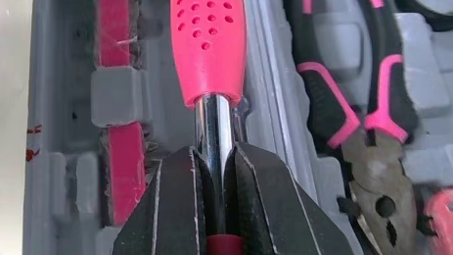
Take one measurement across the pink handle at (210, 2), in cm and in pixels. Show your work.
True size ≈ 2.2 cm
Edges: (170, 2), (242, 2)
Apparent size = 242 − 170 = 72 px
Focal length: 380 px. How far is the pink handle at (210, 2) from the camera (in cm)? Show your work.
Distance from the camera = focal length × true size ÷ apparent size = 380 × 2.2 ÷ 72 = 11.6 cm
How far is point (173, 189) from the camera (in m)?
0.071
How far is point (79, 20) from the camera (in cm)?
21.6
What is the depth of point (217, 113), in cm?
9.6
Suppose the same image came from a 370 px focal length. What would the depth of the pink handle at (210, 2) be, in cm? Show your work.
Distance from the camera = focal length × true size ÷ apparent size = 370 × 2.2 ÷ 72 = 11.3 cm
